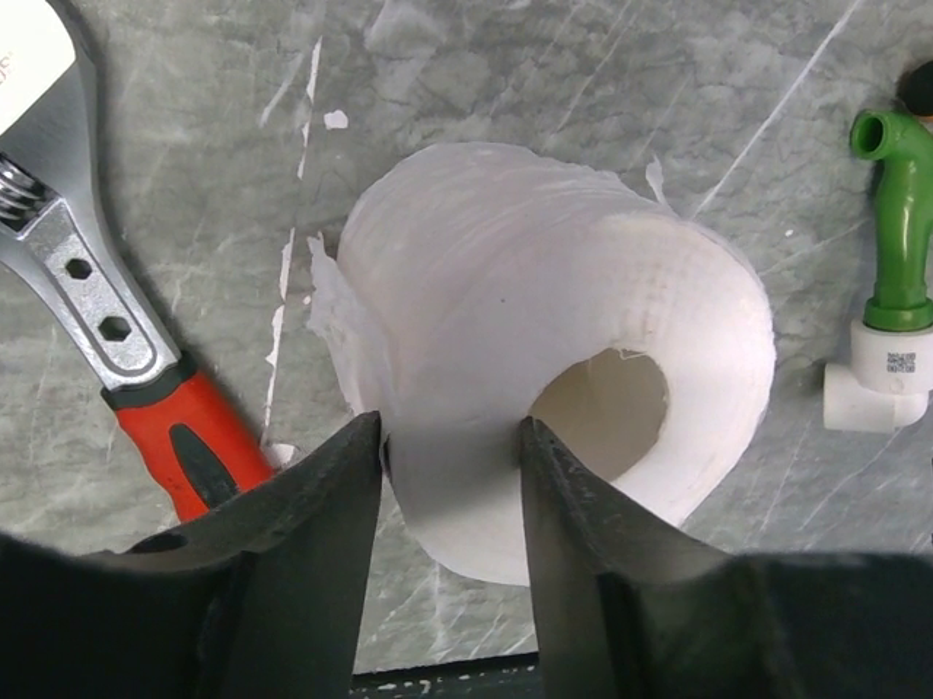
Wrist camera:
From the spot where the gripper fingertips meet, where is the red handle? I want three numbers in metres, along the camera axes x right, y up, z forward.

[-0.087, -0.020, 0.067]

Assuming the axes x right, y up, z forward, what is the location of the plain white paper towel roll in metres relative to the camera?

[0.009, 0.012, 0.126]

